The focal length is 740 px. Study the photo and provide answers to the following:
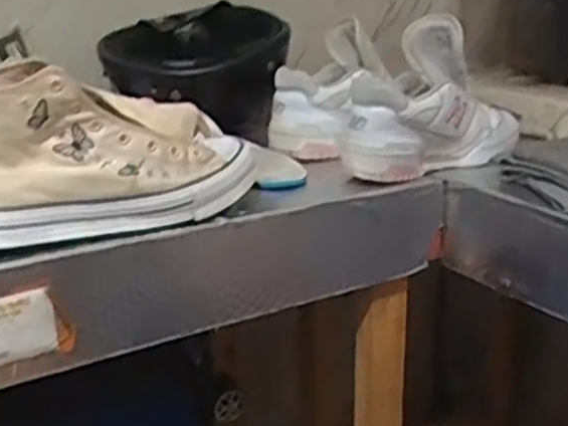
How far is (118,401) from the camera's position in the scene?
110.9cm

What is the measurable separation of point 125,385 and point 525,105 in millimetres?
701

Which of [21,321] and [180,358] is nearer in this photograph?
[21,321]

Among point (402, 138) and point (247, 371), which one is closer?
point (402, 138)

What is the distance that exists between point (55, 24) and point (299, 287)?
0.510m

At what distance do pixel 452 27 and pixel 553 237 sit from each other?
0.890 feet

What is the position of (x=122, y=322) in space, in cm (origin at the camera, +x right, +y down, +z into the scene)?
(-25.3, 17.2, 119.3)

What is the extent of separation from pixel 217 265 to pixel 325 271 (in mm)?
375

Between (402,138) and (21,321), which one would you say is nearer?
(21,321)

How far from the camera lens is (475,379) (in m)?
1.311

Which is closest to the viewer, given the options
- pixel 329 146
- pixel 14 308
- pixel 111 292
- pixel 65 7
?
pixel 14 308

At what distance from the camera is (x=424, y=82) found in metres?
0.872

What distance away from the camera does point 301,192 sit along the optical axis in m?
0.796

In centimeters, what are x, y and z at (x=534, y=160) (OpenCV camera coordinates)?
(26.0, -5.5, 75.4)

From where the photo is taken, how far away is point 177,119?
692 millimetres

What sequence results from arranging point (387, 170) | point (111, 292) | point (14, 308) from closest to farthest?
point (14, 308)
point (387, 170)
point (111, 292)

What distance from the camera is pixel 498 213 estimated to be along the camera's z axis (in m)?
0.741

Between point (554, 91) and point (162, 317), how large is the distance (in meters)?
0.688

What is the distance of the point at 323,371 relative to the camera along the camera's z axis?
3.952 ft

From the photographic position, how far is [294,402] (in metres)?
1.239

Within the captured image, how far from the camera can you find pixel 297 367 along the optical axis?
4.002ft

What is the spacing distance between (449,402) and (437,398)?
0.98 inches

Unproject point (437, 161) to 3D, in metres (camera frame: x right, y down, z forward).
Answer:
(0.175, -0.059, 0.837)
